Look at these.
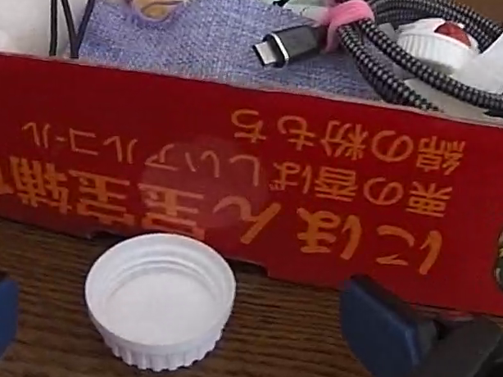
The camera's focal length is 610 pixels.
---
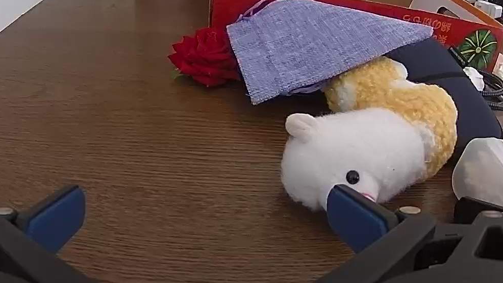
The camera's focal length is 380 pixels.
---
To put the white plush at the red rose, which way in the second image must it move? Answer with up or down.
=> up
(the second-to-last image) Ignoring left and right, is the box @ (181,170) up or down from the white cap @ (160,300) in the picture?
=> up
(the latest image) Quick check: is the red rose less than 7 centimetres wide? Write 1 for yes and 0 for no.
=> 1
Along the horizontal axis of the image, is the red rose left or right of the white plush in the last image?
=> left
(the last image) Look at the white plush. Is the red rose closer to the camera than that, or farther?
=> farther
